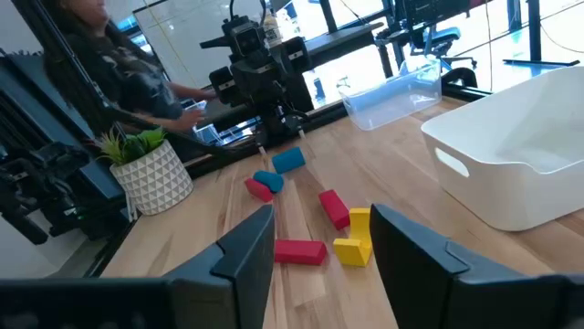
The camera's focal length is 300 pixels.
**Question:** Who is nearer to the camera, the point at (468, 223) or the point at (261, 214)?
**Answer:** point at (261, 214)

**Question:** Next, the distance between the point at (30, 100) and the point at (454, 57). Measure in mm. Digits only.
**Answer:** 4322

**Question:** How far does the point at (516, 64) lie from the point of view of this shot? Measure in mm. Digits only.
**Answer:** 3132

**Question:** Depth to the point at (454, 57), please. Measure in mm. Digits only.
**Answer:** 3525

